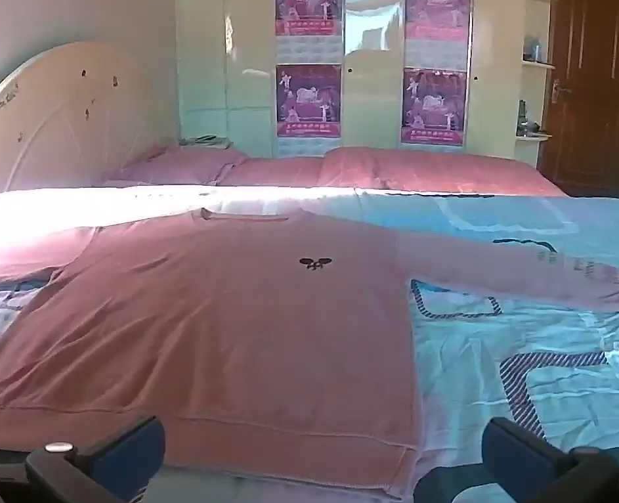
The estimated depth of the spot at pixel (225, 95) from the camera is 2.89 metres.
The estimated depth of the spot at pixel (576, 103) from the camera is 3.20 metres.
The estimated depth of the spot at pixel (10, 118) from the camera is 1.32 metres.
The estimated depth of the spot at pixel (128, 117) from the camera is 2.16 metres.
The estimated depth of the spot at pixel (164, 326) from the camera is 0.53 metres.
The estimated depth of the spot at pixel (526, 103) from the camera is 3.14 metres.
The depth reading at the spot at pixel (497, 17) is 2.64 metres.
